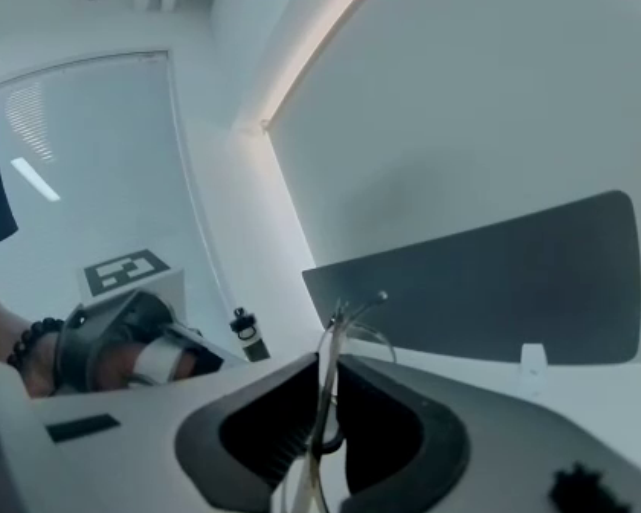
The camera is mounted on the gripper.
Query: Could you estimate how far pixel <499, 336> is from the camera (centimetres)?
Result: 31.7
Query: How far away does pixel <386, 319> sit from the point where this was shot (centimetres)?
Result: 53.5
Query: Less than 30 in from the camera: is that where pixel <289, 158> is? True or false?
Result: false
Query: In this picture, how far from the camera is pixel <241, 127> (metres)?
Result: 1.063
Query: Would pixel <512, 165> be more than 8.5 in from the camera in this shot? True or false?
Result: true
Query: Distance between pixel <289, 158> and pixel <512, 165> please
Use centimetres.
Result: 87.5
